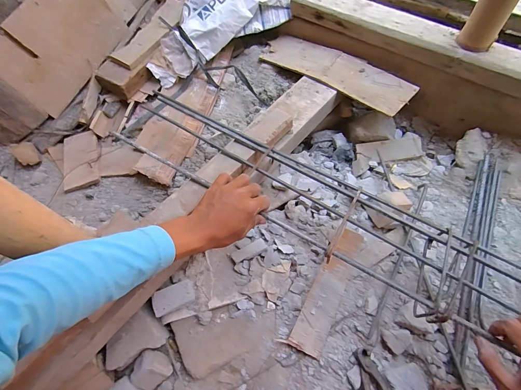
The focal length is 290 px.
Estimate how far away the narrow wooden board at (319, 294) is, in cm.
57.2
